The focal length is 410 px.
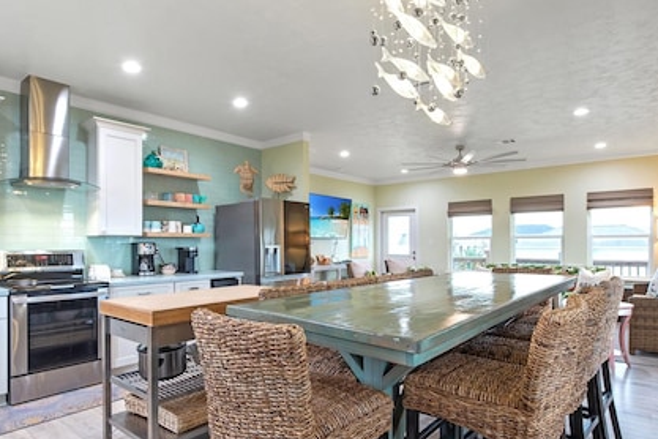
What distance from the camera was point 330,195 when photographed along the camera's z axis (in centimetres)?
828

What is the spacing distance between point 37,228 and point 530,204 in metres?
7.49

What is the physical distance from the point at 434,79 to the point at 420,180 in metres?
6.73

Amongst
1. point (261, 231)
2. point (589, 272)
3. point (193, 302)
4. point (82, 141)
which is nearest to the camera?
point (193, 302)

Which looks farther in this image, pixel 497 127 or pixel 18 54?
pixel 497 127

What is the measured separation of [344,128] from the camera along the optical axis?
214 inches

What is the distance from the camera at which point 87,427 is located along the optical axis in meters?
2.56

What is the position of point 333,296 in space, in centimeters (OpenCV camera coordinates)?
(2, 38, 201)

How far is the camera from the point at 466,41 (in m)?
2.23

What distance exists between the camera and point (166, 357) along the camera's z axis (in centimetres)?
227

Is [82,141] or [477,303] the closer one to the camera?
[477,303]

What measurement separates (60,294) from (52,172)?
1.11 meters

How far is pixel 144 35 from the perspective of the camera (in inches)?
118

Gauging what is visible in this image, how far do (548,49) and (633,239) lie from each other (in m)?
4.99

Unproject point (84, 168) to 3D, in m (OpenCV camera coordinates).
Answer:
(-2.48, -0.51, 4.03)

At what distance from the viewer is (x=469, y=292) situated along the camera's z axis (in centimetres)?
224

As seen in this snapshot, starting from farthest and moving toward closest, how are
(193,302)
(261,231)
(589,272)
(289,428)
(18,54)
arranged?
1. (589,272)
2. (261,231)
3. (18,54)
4. (193,302)
5. (289,428)

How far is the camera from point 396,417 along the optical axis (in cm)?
161

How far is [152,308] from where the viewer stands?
6.73ft

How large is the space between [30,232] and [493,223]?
24.0 ft

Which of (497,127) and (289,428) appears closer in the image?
(289,428)

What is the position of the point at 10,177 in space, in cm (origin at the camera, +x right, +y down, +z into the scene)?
(-287, -37, 352)

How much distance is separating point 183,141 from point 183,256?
1.42 meters
